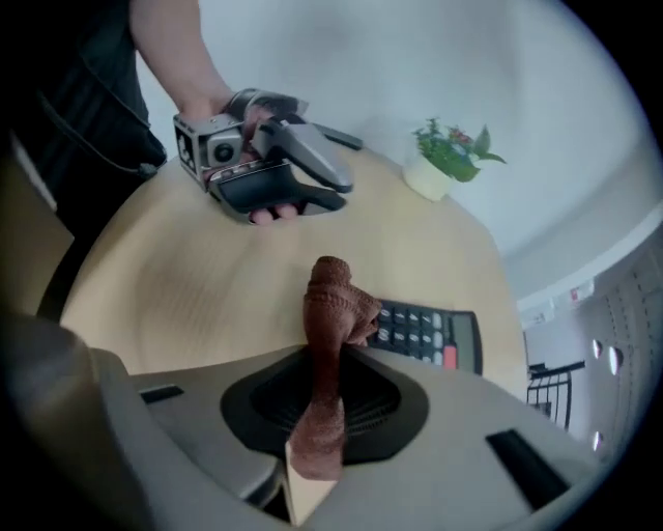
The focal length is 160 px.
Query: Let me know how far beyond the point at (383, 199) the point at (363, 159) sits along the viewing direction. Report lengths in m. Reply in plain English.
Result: 0.058 metres farther.
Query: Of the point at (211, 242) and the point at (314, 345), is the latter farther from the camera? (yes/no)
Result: No
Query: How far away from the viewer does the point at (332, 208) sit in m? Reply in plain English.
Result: Its depth is about 0.149 metres.
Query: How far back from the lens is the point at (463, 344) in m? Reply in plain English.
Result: Close to 0.136 metres.
